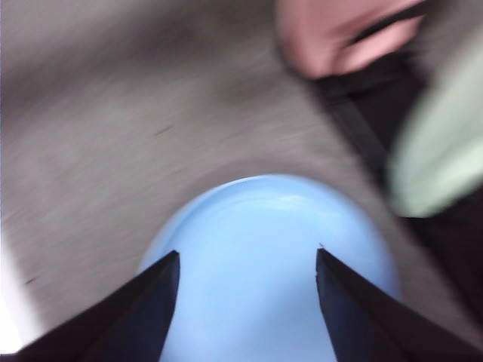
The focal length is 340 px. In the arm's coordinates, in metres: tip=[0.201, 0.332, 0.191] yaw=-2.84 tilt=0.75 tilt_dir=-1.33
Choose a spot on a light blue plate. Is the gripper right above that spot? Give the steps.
Light blue plate: at (247, 237)
Where the gripper would land: (233, 291)
Offset right in the picture ≈ 0.010 m
Offset up in the picture ≈ 0.043 m
Picture right, in the arm's axes = (cos(yaw), sin(yaw)) = (cos(-2.84), sin(-2.84)) = (-0.955, -0.297)
Picture up, in the arm's axes = (-sin(yaw), cos(yaw)) = (0.297, -0.955)
Move = offset right × picture right + offset up × picture up = 0.010 × (-0.955, -0.297) + 0.043 × (0.297, -0.955) = (0.003, -0.044) m
Goal = tip + move = (0.201, 0.332) + (0.003, -0.044) = (0.204, 0.288) m
Length of the move = √(0.003² + (-0.044)²) = 0.044 m
Lined up (within 0.02 m)? 0.044 ≥ 0.02, so no
